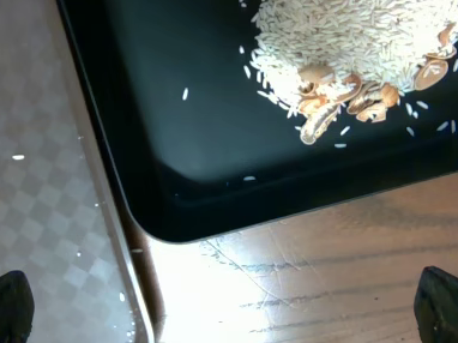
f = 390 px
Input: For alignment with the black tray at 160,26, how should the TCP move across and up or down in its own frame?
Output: 3 cm left, 5 cm up
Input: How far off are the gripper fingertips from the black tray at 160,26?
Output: about 17 cm
